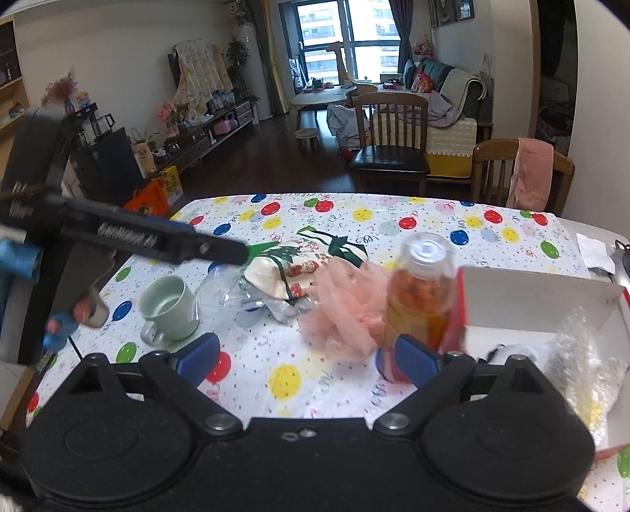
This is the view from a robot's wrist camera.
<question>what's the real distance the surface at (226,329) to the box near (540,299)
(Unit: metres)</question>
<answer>0.46</answer>
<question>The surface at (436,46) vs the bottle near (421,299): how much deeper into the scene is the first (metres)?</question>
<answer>2.55</answer>
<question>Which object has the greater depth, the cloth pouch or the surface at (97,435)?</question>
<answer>cloth pouch</answer>
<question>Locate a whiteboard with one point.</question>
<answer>no whiteboard in view</answer>
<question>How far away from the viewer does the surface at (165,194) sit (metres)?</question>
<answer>2.40</answer>
